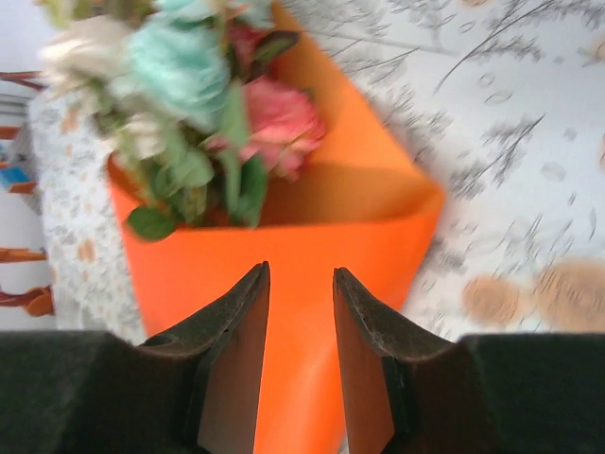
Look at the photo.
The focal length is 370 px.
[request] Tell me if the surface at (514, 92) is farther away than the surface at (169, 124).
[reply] no
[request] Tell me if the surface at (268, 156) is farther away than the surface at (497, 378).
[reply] yes
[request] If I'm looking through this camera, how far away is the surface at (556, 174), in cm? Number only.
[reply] 17.4
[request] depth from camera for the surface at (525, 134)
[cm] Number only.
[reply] 18.1
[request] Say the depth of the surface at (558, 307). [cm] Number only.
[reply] 17.9
